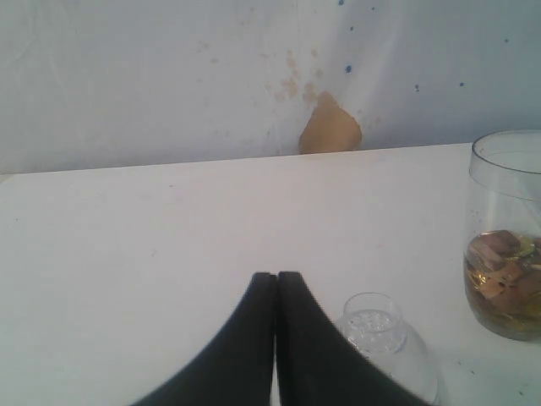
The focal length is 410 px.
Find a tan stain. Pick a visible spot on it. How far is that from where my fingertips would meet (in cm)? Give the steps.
Where the fingertips would meet: at (274, 295), depth ≈ 12.0 cm
Tan stain: at (331, 131), depth ≈ 73.4 cm
Ahead = object depth - fingertip depth = 73.4 - 12.0 = 61.4 cm
Right of the fingertips ≈ 10.9 cm
Down from the fingertips ≈ -12.5 cm
Distance = sqrt(ahead^2 + right^2 + down^2) = sqrt(61.4^2 + 10.9^2 + (-12.5)^2) = 63.6 cm
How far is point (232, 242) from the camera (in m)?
0.505
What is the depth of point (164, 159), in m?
0.772
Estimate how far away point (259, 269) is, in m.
0.452
